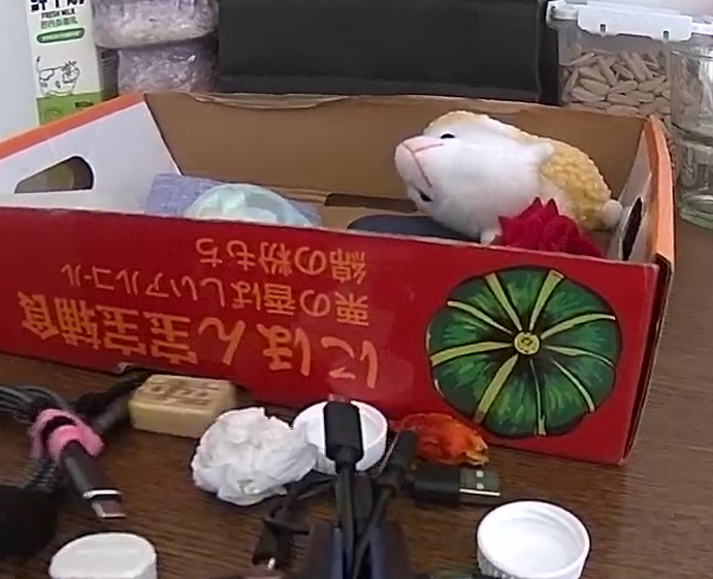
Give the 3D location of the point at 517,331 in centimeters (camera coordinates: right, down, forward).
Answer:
(4.8, 1.2, 22.7)

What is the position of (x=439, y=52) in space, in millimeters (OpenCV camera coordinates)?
(59, -171, 532)

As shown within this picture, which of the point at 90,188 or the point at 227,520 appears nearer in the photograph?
the point at 227,520

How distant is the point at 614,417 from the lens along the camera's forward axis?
229 mm

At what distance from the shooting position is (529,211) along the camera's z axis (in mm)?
318

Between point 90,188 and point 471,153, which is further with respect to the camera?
point 90,188

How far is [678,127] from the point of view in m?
0.462

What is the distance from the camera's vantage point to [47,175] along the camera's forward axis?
40.8 centimetres

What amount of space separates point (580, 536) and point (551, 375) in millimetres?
54

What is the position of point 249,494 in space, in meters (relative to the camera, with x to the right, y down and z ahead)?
(-0.031, 0.060, 0.217)

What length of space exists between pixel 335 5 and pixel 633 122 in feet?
0.833

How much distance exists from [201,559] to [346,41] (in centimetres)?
44.3

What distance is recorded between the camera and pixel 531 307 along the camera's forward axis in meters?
0.223

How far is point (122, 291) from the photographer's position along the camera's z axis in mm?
271

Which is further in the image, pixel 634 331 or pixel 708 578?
pixel 634 331

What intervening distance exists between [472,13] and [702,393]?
1.099ft

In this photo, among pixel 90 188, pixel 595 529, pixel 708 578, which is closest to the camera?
pixel 708 578

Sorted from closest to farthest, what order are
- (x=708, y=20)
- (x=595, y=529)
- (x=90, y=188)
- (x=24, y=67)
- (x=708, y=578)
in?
(x=708, y=578) → (x=595, y=529) → (x=90, y=188) → (x=708, y=20) → (x=24, y=67)

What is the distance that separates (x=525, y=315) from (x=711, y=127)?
1.017 feet

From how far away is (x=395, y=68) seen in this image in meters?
0.550

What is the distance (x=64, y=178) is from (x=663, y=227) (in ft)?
1.080

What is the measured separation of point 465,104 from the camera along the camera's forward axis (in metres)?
0.428

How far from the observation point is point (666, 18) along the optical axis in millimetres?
461
